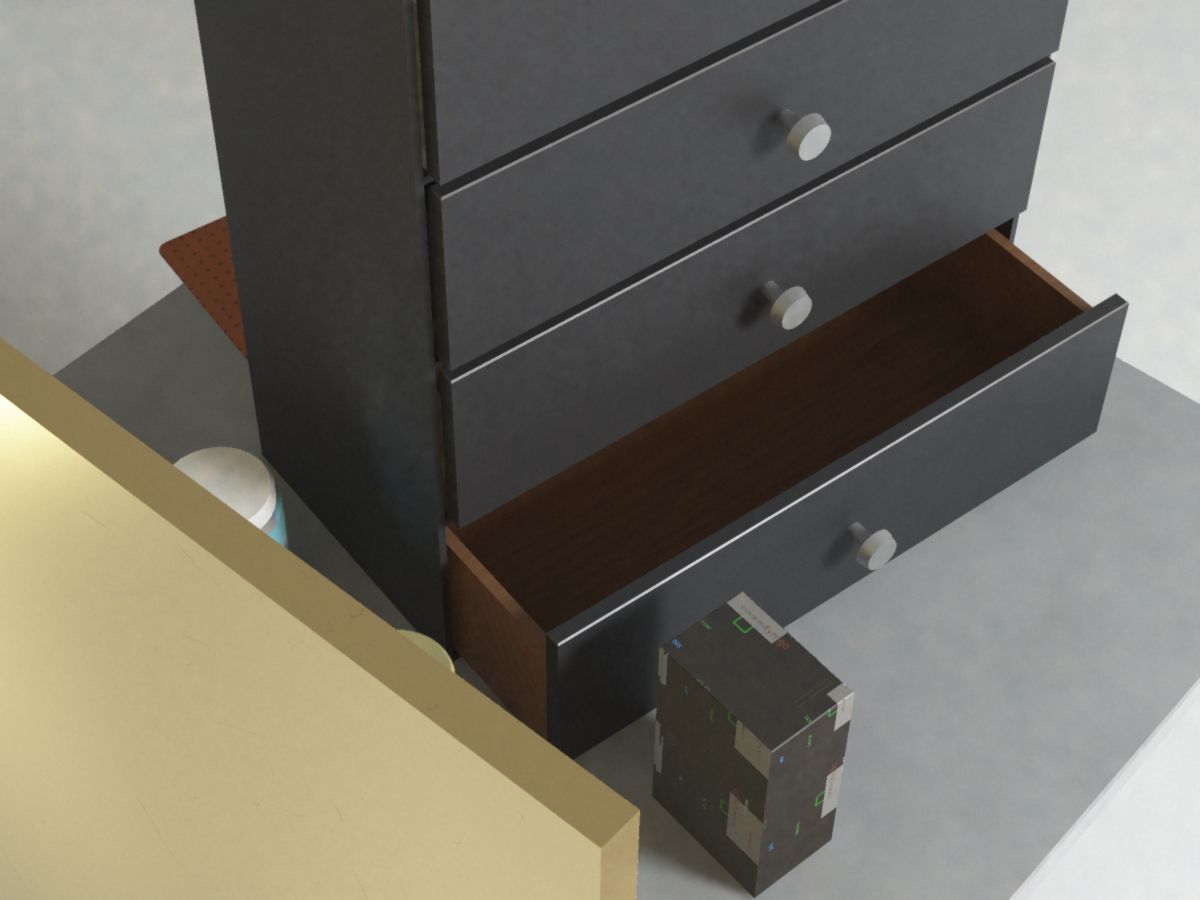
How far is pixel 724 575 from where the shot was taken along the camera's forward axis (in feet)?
4.648

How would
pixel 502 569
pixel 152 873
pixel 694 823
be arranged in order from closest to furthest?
1. pixel 152 873
2. pixel 694 823
3. pixel 502 569

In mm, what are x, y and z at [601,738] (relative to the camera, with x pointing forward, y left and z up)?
(1449, -1, -180)

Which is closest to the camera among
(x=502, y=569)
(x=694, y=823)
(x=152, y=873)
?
(x=152, y=873)

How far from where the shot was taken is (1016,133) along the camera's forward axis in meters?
1.507

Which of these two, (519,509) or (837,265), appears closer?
(837,265)

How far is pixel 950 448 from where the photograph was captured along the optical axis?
4.928 feet

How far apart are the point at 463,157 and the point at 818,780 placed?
425mm

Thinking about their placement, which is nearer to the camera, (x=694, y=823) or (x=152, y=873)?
(x=152, y=873)

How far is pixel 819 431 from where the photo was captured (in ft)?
5.334

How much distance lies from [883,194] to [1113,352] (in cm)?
22.5

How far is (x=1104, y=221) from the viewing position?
2.721 m

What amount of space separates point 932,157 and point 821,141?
163 millimetres

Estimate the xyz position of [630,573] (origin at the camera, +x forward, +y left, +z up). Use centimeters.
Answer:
(154.0, -2.0, -8.2)

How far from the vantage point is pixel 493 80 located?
3.794 ft

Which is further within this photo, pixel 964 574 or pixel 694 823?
pixel 964 574

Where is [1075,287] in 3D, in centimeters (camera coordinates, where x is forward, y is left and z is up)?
(264.7, -54.3, 18.5)

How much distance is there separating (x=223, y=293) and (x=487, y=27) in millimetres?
639

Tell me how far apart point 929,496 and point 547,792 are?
78.3 cm

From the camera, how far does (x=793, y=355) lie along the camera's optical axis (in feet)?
5.493

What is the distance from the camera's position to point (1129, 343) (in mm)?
2589

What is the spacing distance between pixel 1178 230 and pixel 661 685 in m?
1.563

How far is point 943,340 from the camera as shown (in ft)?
5.530
